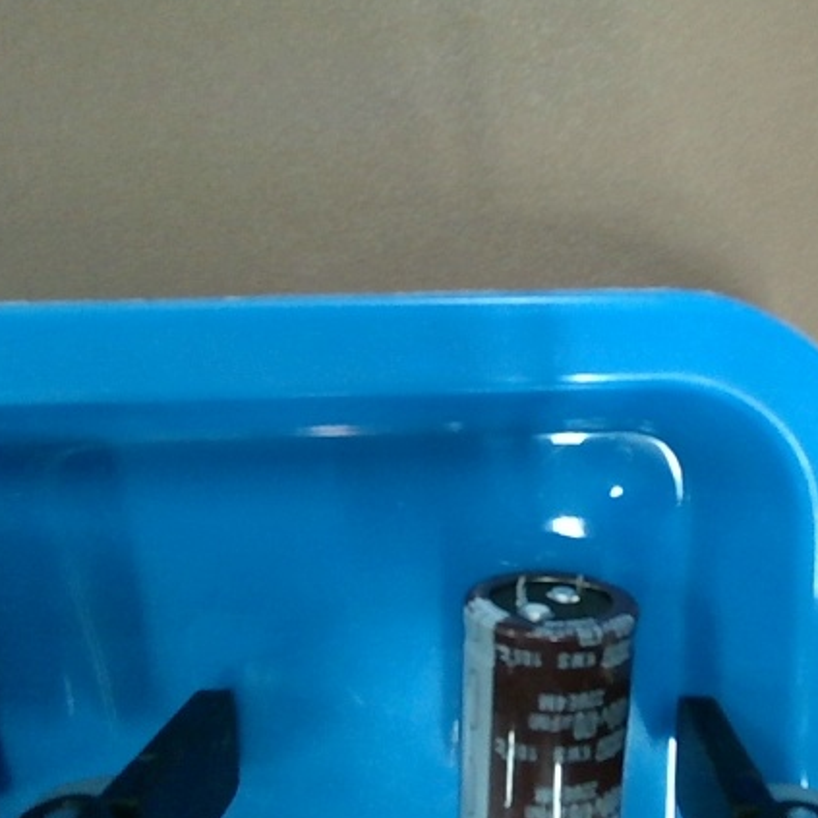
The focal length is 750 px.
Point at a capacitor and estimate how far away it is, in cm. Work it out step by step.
Position in the image: (552, 730)
Edge pixels: (461, 723), (625, 736)
Span in pixels = √((625 − 461)² + (736 − 723)²) = 165 px
True span ≈ 2.8 cm
Distance = focal length × true span / span in pixels = 750 × 2.8 / 165 = 12.7 cm
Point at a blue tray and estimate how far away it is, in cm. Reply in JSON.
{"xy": [809, 482], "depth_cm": 11.0}
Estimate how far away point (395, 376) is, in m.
0.106
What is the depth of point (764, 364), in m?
0.107
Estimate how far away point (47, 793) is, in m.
0.146
